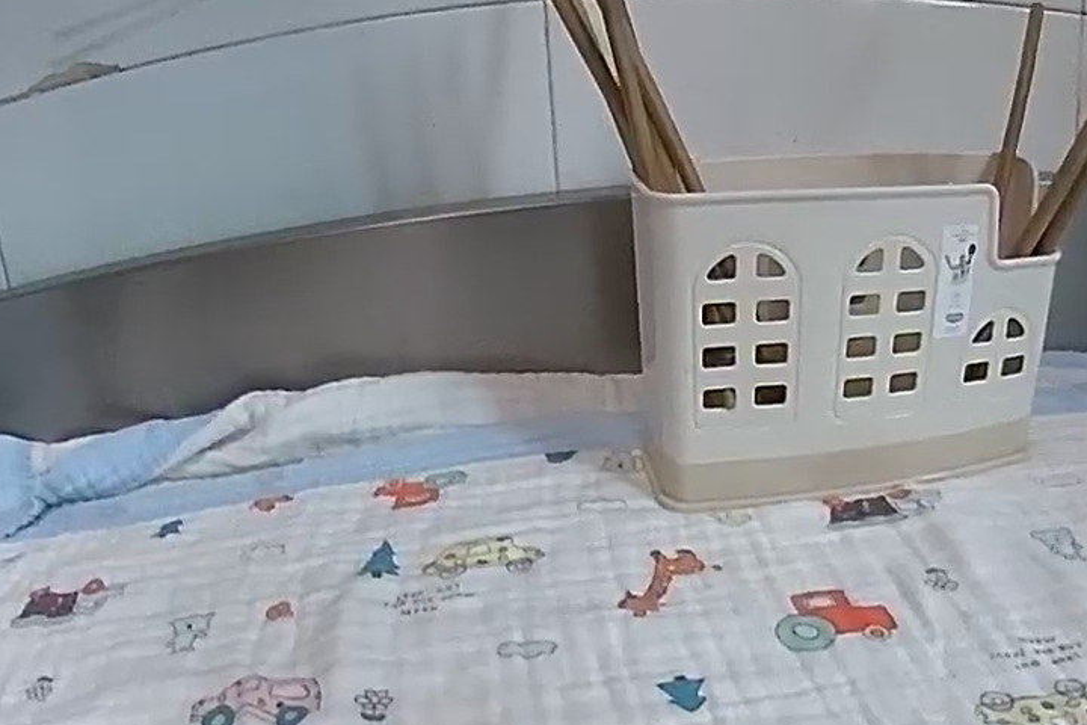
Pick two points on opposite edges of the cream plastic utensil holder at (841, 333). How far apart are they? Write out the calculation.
Physical size: about 15.6 cm
Opposite edges: (841, 156), (860, 490)
Size in pixels = sqrt((860 - 841)^2 + (490 - 156)^2) = 335 px
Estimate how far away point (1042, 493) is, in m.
0.417
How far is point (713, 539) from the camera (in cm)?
39.4
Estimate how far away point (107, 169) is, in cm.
42.0
